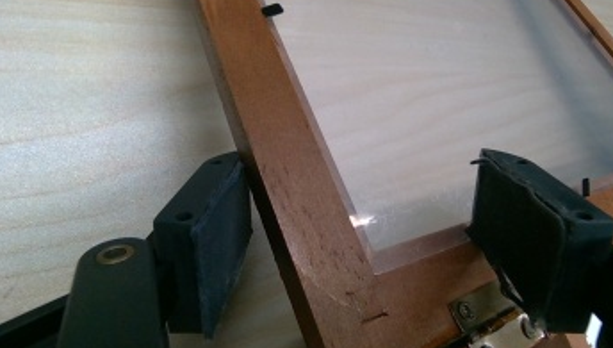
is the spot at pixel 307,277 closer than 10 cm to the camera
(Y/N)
Y
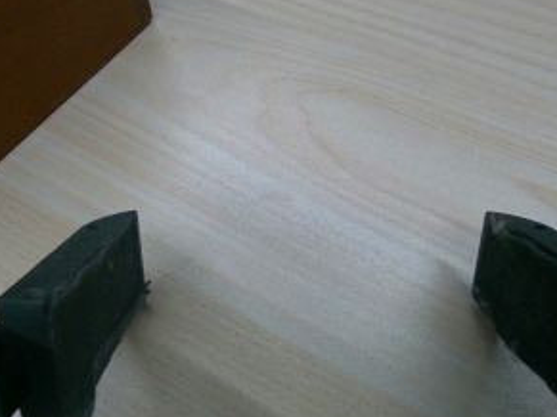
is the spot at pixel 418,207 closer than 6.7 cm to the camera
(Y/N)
N
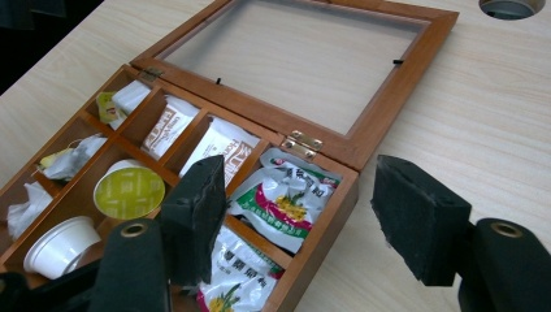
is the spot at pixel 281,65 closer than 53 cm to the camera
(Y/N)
Y
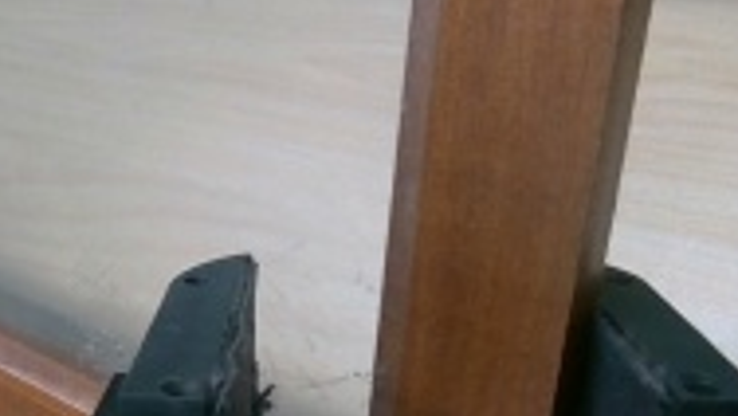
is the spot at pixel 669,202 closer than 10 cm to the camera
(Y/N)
N
